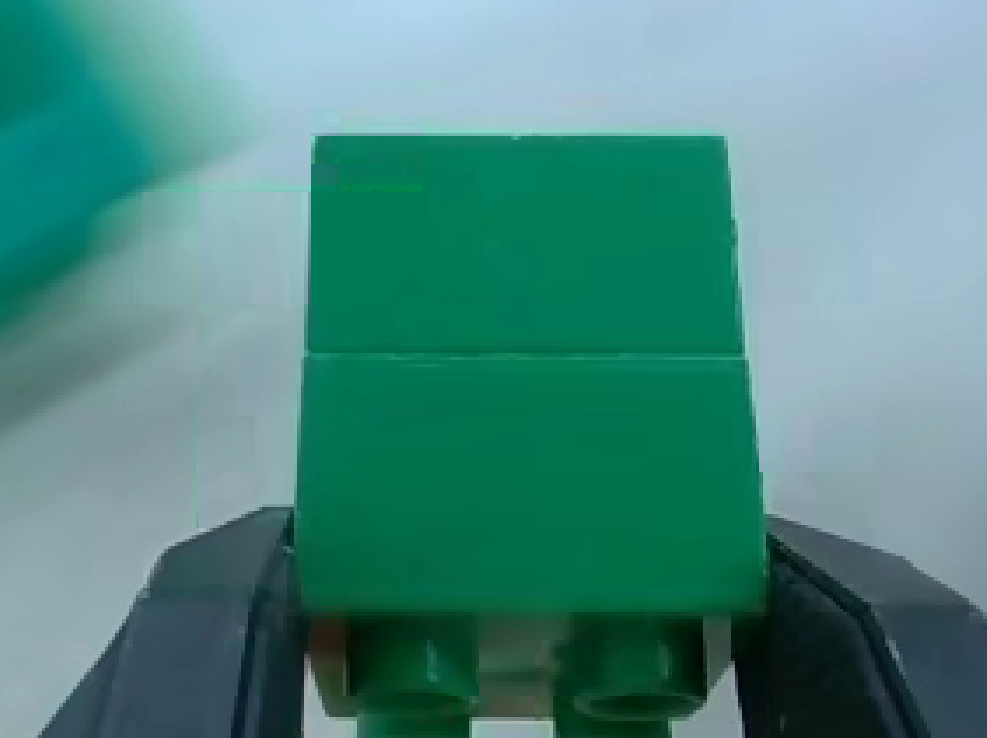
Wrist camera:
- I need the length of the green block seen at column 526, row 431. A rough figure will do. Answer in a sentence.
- That's around 0.04 meters.
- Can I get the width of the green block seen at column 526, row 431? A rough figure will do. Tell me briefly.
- 0.03 meters, roughly.
